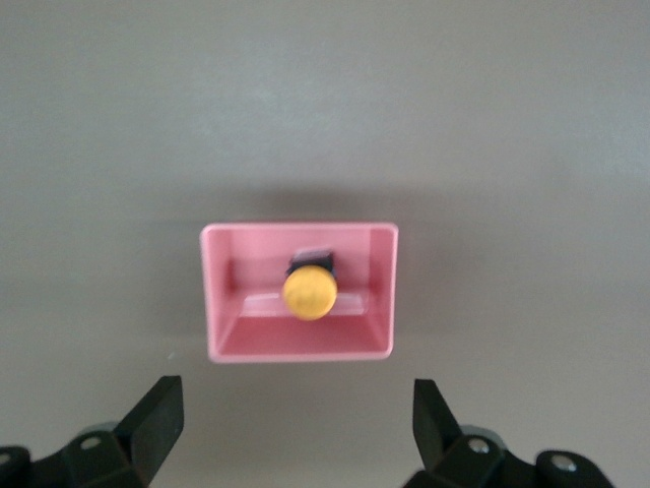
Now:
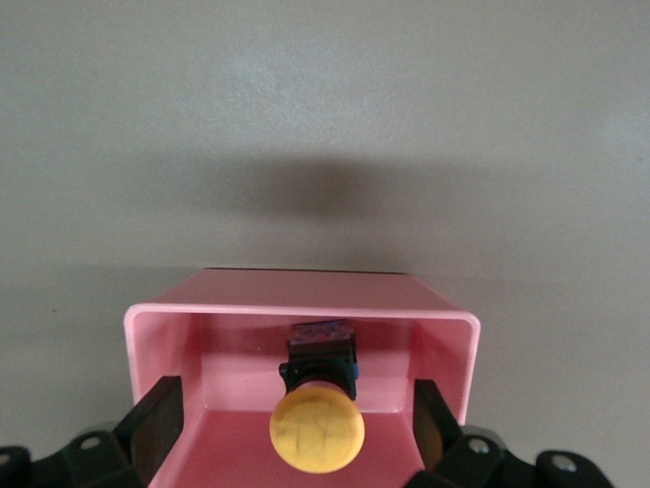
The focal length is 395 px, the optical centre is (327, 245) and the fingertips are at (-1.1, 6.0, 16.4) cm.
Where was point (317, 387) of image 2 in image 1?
[309, 267]
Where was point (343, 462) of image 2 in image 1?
[325, 309]
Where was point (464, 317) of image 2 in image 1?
[388, 226]
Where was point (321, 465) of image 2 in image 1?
[313, 311]
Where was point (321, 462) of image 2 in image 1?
[312, 309]
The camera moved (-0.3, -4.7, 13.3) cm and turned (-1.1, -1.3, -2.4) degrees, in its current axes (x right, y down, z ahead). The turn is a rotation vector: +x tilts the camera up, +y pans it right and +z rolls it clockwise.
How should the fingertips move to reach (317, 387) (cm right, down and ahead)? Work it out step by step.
In image 1: (309, 267)
Lens distortion: small
Without the rotation = (309, 267) rotated by (1.1, 1.3, 2.4) degrees = (317, 259)
Disparity in y = 259 - 387 = -128 px
Pixels from centre = 259 - 245 = 14 px
Depth = (focal length · move down - pixels from centre · move ahead) / disparity = (395 · (-4.7) - 14 · 13.3) / (-128) = (-1856.5 - 186.2) / (-128) = -2042.7 / (-128) = 16.0 cm
Right of the camera = (x - centre x) · depth / focal length = (317 - 327) · 16.0 / 395 = -0.4 cm
Down from the camera = (y - centre y) · depth / focal length = (387 - 245) · 16.0 / 395 = 5.8 cm
Offset = (right, down, depth) - fingertips = (-0.4, 5.8, 16.0) - (-1.1, 6.0, 16.4) = (0.7, -0.2, -0.4) cm
Is that point where the fingertips would close? yes
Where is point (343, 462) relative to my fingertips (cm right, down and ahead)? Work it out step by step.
In image 1: (325, 309)
Lens distortion: small
Without the rotation = (325, 309) rotated by (1.1, 1.3, 2.4) degrees = (331, 301)
Disparity in y = 301 - 462 = -161 px
Pixels from centre = 301 - 245 = 56 px
Depth = (focal length · move down - pixels from centre · move ahead) / disparity = (395 · (-4.7) - 56 · 13.3) / (-161) = (-1856.5 - 744.8) / (-161) = -2601.3 / (-161) = 16.2 cm
Right of the camera = (x - centre x) · depth / focal length = (343 - 327) · 16.2 / 395 = 0.7 cm
Down from the camera = (y - centre y) · depth / focal length = (462 - 245) · 16.2 / 395 = 8.9 cm
Offset = (right, down, depth) - fingertips = (0.7, 8.9, 16.2) - (-1.1, 6.0, 16.4) = (1.8, 2.9, -0.2) cm
Is that point where the fingertips would close? no
